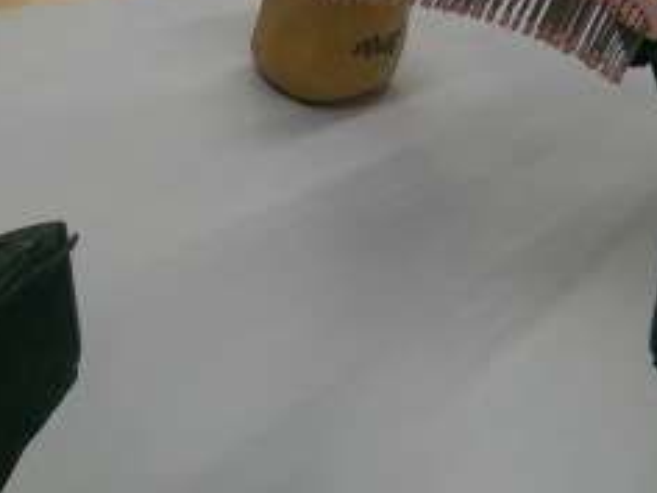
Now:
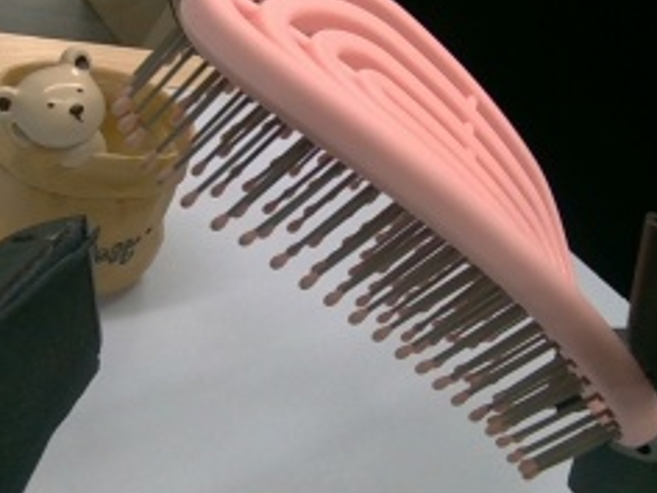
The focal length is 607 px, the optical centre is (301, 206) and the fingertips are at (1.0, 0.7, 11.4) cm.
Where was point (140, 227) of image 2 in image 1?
[399, 22]
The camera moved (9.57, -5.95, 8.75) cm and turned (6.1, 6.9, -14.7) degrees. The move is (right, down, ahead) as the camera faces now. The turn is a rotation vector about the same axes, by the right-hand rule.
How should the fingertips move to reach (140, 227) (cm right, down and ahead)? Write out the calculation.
Same point in image 1: (399, 22)
Lens distortion: small
With the camera's turn undone = (399, 22) rotated by (-6.1, -6.9, 14.7) degrees = (358, 113)
Shift in x = 358 − 140 = 218 px
Pixels from centre = 358 − 301 = 57 px
Depth = (focal length × move right − pixels from centre × move ahead) ÷ shift = (607 × 9.57 − 57 × 8.75) ÷ 218 = (5808.99 − 498.75) ÷ 218 = 5310.24 ÷ 218 = 24.4 cm
Right of the camera = (x − centre x) × depth ÷ focal length = (140 − 301) × 24.4 ÷ 607 = -6.5 cm
Down from the camera = (y − centre y) × depth ÷ focal length = (227 − 206) × 24.4 ÷ 607 = 0.8 cm
Offset = (right, down, depth) − fingertips = (-6.5, 0.8, 24.4) − (1.0, 0.7, 11.4) = (-7.5, 0.1, 13.0) cm
Between the fingers? no
